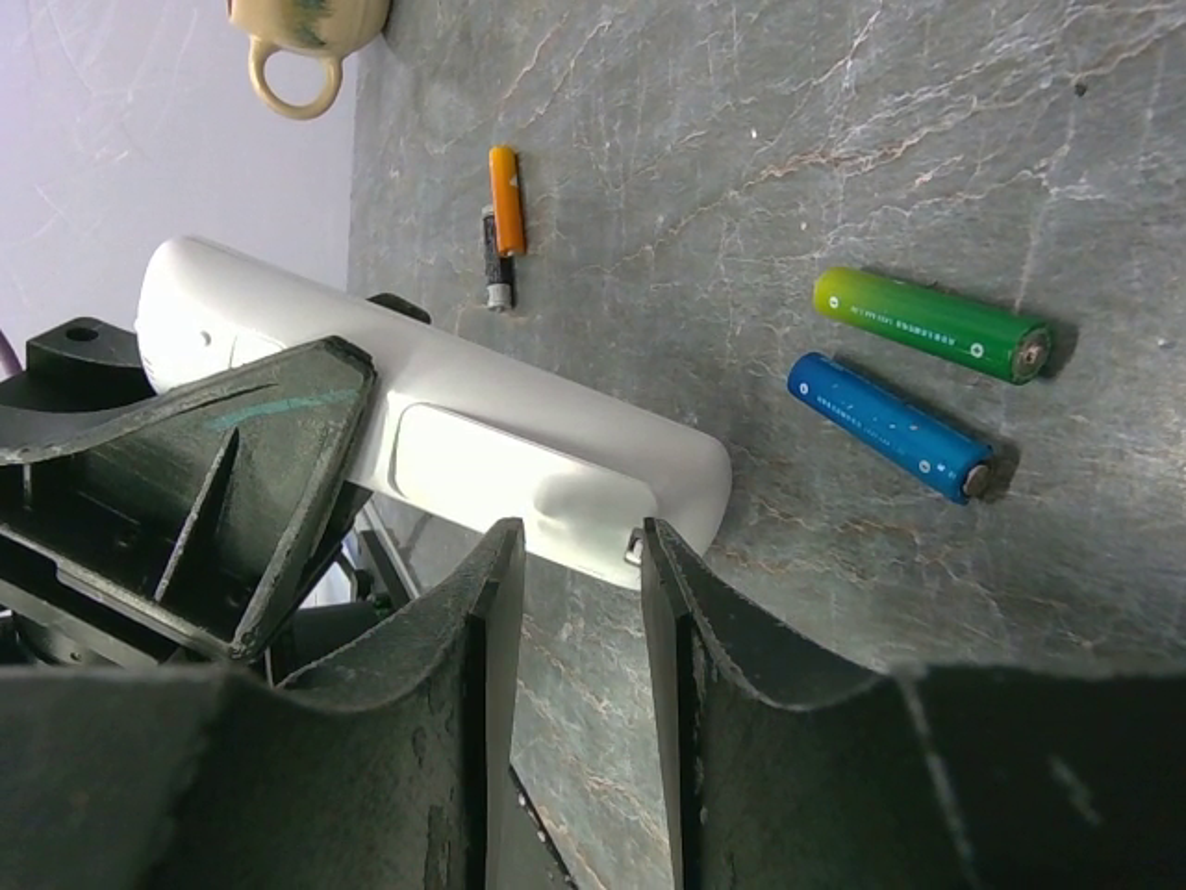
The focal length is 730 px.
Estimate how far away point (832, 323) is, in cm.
15.0
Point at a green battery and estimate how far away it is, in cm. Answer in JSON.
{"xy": [933, 327], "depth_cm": 11.9}
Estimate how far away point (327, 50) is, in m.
0.437
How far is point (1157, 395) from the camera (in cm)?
10.0
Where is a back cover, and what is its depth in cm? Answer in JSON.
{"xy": [464, 455], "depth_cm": 15.8}
